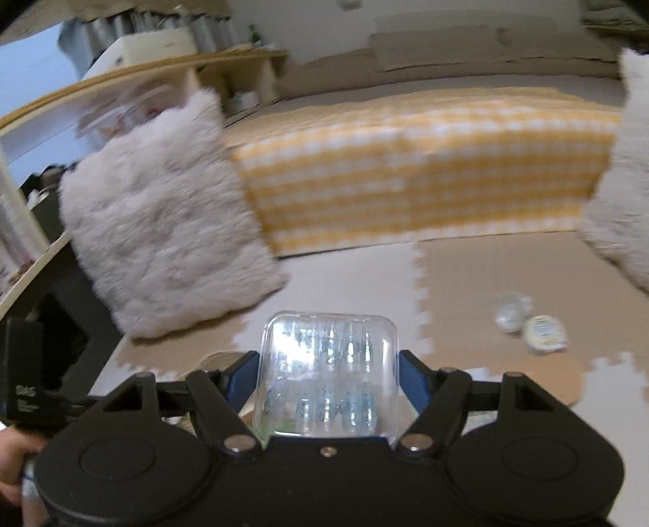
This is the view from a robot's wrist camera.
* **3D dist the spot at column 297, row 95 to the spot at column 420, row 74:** 0.63 meters
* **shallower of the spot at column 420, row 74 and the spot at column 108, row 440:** the spot at column 108, row 440
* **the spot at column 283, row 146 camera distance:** 0.45 meters
